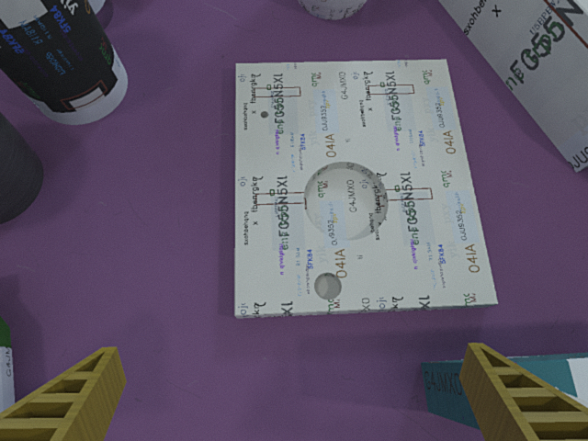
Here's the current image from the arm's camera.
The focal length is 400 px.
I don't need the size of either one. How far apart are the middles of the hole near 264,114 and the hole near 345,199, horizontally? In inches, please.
Roughly 3 inches.
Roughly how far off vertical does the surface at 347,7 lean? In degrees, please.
Roughly 19°.
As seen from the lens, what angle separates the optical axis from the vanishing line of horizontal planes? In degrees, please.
Roughly 71°.
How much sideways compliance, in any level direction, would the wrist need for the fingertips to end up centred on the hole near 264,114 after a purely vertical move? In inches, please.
Roughly 6 inches.
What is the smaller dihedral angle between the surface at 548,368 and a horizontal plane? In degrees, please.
Roughly 0°.
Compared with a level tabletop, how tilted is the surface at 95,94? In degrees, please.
Roughly 90°.
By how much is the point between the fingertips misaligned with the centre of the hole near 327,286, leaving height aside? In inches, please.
Roughly 2 inches.
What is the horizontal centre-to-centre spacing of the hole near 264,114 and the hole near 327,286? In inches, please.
Roughly 5 inches.
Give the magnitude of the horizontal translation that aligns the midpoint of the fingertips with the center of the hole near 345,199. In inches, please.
Roughly 4 inches.
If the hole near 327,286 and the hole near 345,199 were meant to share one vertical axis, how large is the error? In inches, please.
Roughly 2 inches.
